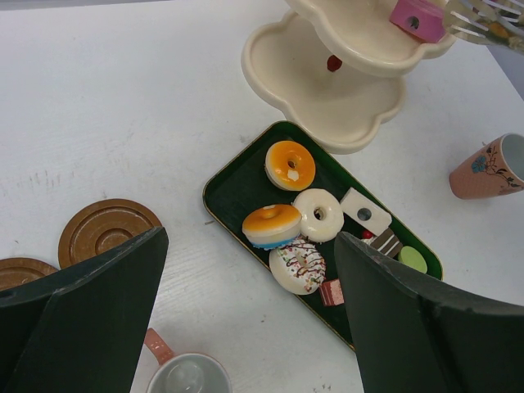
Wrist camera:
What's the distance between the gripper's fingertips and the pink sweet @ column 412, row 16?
39.2 cm
